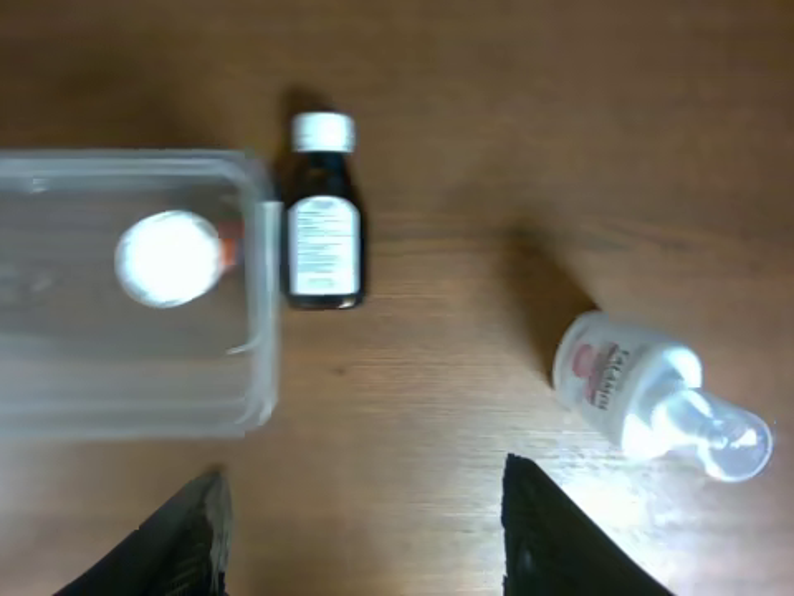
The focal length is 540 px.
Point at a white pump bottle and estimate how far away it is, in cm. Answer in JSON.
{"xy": [649, 406], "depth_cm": 24.9}
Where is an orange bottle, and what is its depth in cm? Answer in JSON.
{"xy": [167, 262], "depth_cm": 20.1}
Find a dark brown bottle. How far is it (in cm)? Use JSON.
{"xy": [323, 232], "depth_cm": 30.5}
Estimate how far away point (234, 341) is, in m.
0.351
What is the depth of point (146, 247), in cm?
20.0
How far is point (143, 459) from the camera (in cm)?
36.5
